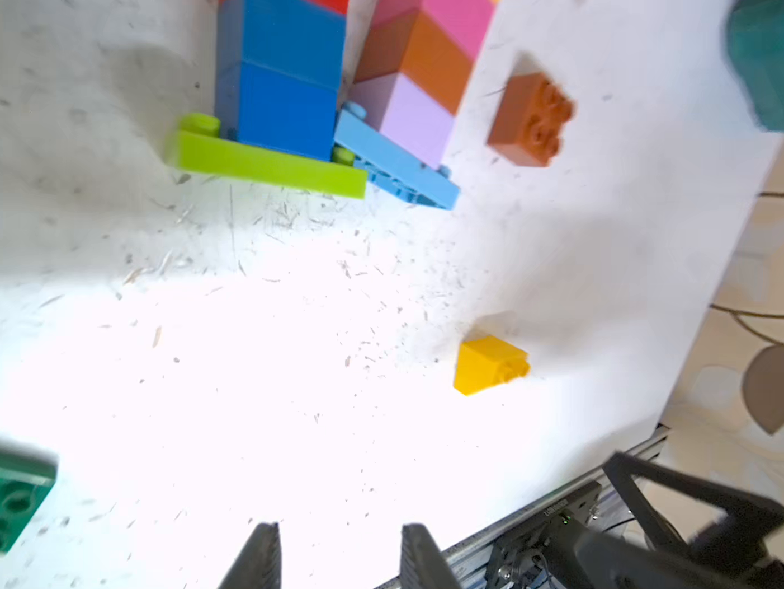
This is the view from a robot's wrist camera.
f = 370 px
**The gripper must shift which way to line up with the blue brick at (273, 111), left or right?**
Left.

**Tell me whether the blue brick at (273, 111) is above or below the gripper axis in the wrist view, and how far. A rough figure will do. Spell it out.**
Up nine centimetres.

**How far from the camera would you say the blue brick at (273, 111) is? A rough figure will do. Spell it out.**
Eleven centimetres.

